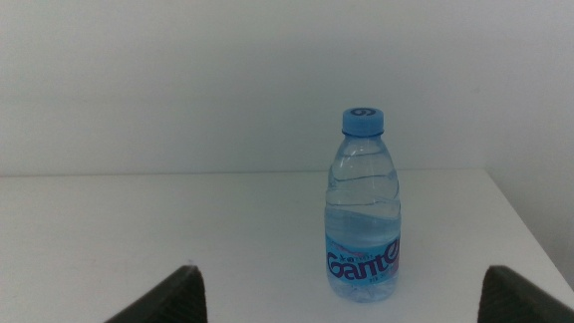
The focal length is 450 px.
The blue cap located at (362, 118), relative to the gripper: left side or right side? Right.
how far is the bottle located at (362, 214) off the gripper centerline, left or right? A rough figure will do. Right by 28 millimetres.
Tell me the along-axis distance from the gripper's tips to the bottle located at (362, 214). A rough figure will do. About 226 millimetres.
How far away along the pointing direction is the blue cap located at (362, 118) from the gripper fingertips? A rough figure will do. About 232 millimetres.
